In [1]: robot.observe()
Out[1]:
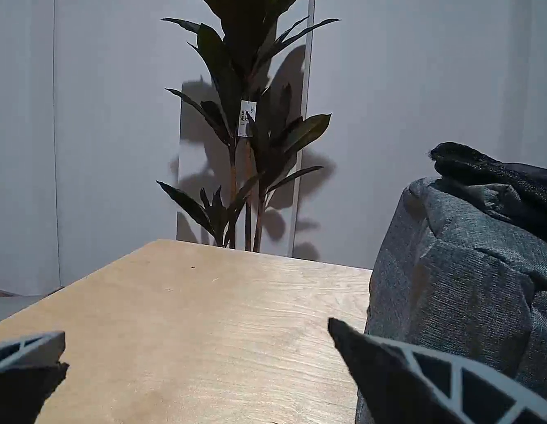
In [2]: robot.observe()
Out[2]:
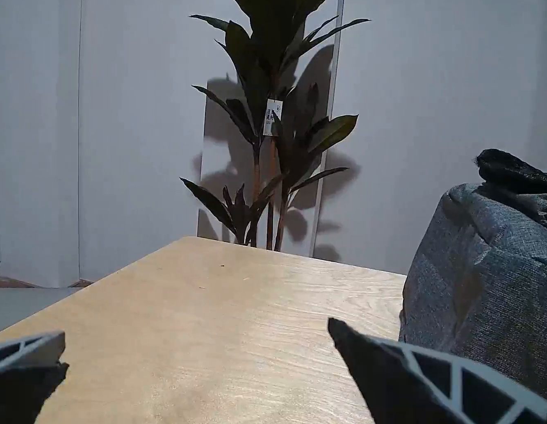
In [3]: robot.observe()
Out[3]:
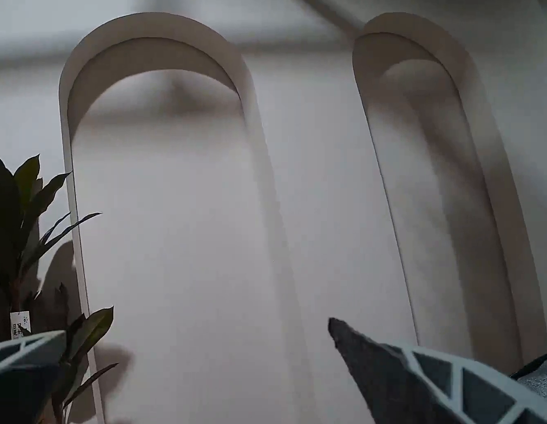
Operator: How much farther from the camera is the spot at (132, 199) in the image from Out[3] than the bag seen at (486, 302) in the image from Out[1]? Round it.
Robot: 1.4 meters
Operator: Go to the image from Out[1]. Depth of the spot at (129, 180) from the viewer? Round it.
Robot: 1.9 meters
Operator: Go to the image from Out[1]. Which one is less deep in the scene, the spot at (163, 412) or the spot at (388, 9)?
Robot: the spot at (163, 412)
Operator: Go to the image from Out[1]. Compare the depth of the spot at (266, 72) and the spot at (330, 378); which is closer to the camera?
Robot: the spot at (330, 378)
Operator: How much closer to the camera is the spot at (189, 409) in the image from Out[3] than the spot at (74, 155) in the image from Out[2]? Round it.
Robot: 0.5 meters
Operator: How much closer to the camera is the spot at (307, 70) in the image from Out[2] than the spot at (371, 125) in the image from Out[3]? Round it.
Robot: 0.5 meters
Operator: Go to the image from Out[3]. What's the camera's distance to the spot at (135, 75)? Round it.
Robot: 1.7 meters
